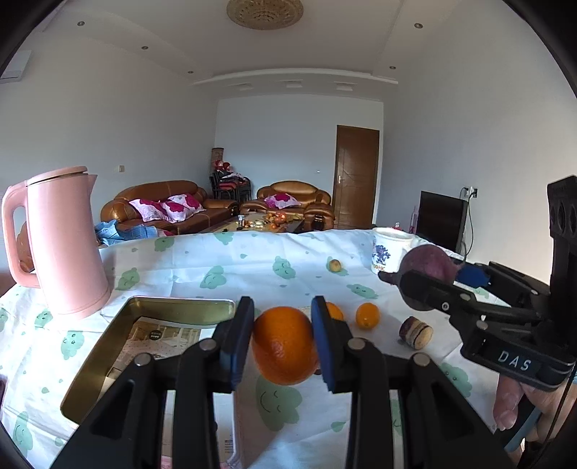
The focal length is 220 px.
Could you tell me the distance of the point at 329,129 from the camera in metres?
3.920

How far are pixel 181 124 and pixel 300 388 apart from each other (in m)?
4.168

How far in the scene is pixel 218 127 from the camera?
4.243 meters

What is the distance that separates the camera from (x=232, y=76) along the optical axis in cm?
300.7

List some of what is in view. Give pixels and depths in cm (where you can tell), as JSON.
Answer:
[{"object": "pink kettle", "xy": [65, 242]}, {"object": "table", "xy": [224, 267], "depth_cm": 42.8}, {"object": "shallow gold tin tray", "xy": [108, 346], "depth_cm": 16.6}, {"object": "tiny yellowish fruit", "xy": [334, 265], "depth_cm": 46.8}, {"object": "printed paper sheet", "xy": [159, 337], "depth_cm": 23.4}]

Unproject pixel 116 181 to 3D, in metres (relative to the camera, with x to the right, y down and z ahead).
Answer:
(-2.102, -0.829, 2.118)

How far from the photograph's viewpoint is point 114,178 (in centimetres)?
208.7

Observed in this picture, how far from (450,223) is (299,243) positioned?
1.430 m

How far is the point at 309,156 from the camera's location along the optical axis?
413.8cm

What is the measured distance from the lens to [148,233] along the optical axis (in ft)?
4.536

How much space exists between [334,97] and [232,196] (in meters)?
2.933

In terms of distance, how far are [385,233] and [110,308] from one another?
571 millimetres

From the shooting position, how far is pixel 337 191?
14.029 ft

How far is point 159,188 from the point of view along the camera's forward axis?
2681 mm

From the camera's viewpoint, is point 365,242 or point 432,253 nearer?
point 432,253

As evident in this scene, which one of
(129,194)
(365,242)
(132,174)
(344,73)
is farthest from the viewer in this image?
(344,73)

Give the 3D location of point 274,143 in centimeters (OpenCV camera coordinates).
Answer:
(-16.5, -210.8, 417.1)

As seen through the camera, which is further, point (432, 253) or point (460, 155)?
point (460, 155)
